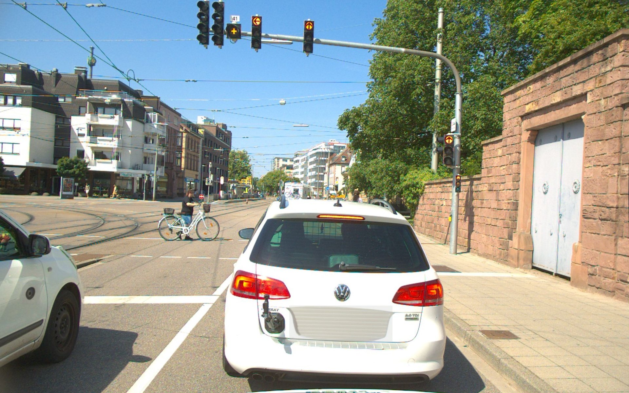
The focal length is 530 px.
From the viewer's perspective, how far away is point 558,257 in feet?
34.0

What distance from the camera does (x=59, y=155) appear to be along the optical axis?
6971 cm

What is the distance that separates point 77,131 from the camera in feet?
229

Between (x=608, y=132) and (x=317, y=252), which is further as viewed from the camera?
(x=608, y=132)

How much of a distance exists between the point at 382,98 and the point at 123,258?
49.9 feet

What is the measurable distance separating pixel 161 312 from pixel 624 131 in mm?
7084

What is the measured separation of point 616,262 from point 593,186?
1.33 metres

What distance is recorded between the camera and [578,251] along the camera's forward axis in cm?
910

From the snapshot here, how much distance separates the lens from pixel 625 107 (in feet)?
26.1

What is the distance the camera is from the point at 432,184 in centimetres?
2002

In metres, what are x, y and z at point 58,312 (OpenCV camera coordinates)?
(-2.24, 0.97, 4.52)

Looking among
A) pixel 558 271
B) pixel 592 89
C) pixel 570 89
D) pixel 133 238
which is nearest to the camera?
pixel 592 89

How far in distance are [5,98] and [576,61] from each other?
69442 mm

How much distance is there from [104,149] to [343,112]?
168 ft

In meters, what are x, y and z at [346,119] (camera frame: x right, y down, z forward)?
(1.41, -3.74, 28.00)

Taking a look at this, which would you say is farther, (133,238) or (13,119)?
(13,119)

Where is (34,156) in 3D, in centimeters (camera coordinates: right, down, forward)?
(-3490, -436, 6467)

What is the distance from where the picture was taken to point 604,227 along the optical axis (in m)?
8.31

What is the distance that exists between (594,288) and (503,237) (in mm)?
4076

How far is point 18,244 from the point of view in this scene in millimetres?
4047

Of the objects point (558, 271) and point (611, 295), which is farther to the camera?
point (558, 271)

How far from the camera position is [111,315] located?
6.43 metres

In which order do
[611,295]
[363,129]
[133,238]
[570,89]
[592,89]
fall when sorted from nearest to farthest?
1. [611,295]
2. [592,89]
3. [570,89]
4. [133,238]
5. [363,129]
